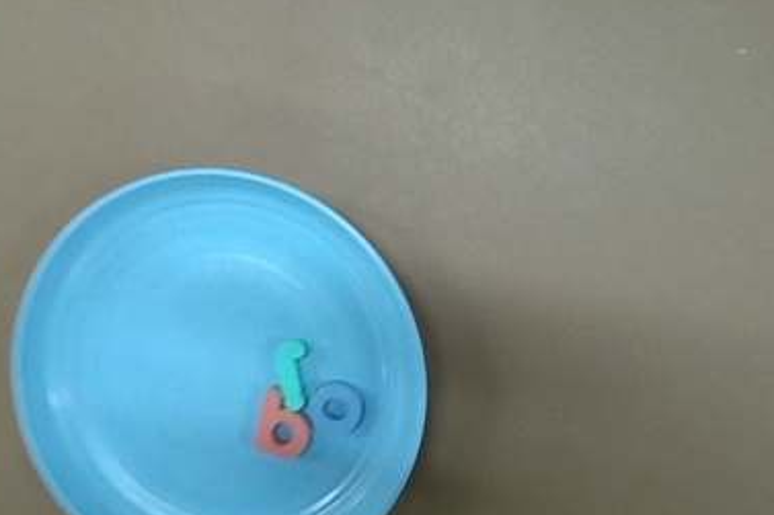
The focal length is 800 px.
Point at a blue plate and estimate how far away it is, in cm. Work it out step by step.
Pixel: (165, 302)
Endpoints: (13, 379), (426, 379)
Apparent size = 426 - 13 = 413 px
True size ≈ 19.7 cm
Depth = focal length * true size / apparent size = 800 * 19.7 / 413 = 38.2 cm
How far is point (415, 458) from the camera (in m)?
0.354
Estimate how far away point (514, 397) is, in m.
0.365
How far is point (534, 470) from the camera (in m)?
0.368
